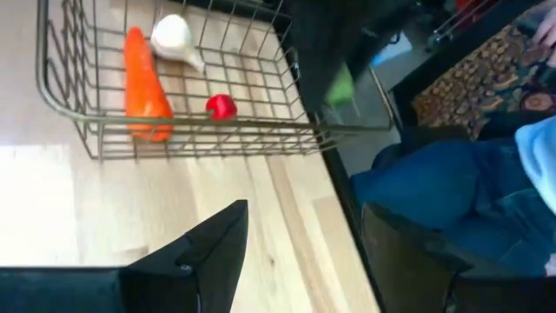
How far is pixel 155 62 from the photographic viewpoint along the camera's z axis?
0.324 metres

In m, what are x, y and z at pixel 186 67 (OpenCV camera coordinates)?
(-0.116, -0.113, 0.343)

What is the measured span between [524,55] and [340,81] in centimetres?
161.0

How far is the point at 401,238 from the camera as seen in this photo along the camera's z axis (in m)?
0.075

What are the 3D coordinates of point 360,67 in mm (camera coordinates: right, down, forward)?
(53, -60, 184)

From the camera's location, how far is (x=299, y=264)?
0.308m

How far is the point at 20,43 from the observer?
25.8cm

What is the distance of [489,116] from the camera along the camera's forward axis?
1351 mm

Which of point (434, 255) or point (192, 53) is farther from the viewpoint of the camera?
point (192, 53)

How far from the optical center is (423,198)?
27.59 inches

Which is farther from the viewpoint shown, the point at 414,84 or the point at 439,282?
the point at 414,84

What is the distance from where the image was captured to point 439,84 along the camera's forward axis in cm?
165.1

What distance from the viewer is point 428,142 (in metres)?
0.835

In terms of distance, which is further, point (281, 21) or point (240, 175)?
point (281, 21)

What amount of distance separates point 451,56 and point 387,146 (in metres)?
1.162

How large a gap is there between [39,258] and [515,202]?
2.692 ft

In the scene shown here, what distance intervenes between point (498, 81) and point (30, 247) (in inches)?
68.77

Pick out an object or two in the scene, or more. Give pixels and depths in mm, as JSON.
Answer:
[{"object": "carrot", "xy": [143, 87], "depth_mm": 265}]
